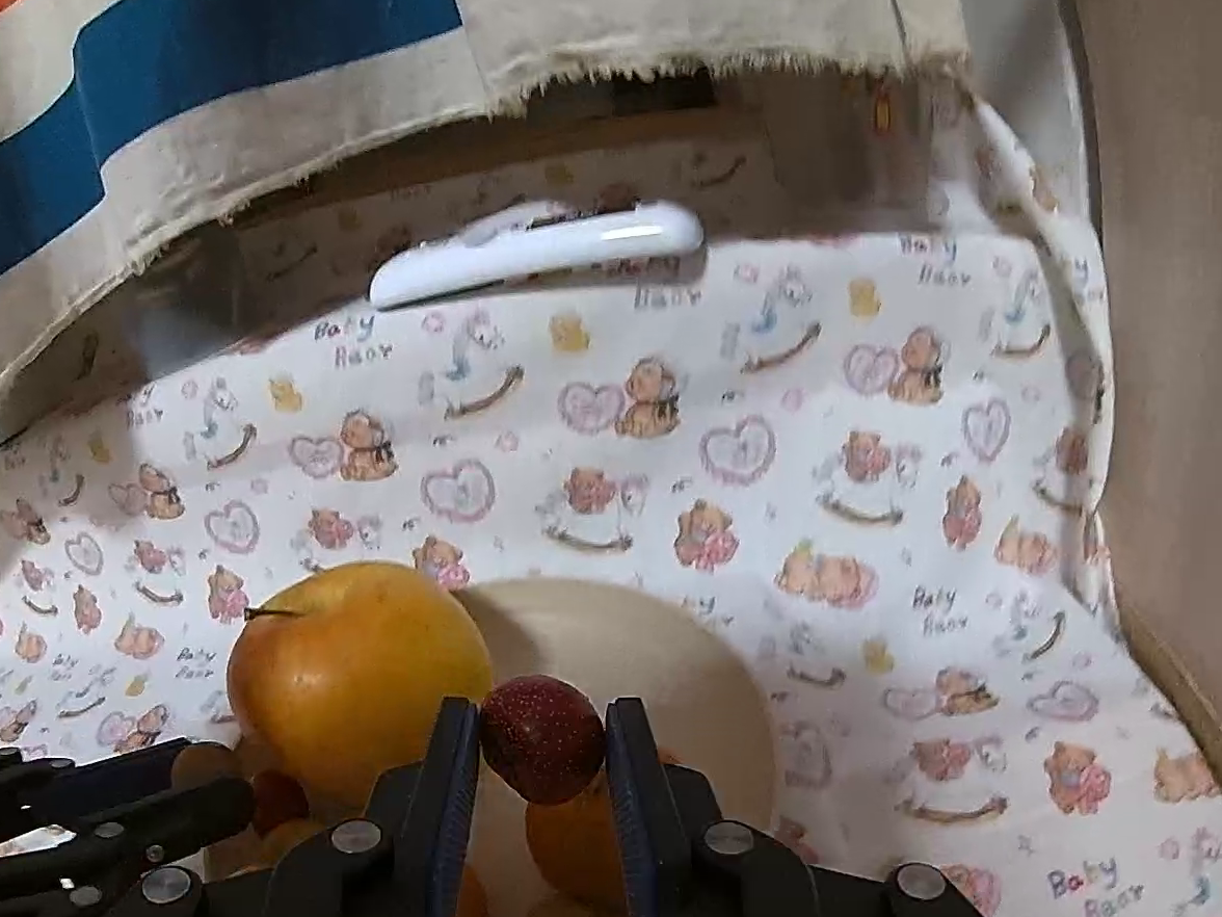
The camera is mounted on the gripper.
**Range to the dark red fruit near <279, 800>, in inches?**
Roughly 7.6 in from the viewpoint.

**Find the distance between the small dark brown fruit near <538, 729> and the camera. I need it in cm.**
Around 11.5 cm.

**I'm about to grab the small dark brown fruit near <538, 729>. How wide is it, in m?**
Close to 0.025 m.

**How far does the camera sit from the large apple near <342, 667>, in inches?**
It's roughly 6.9 in from the lens.

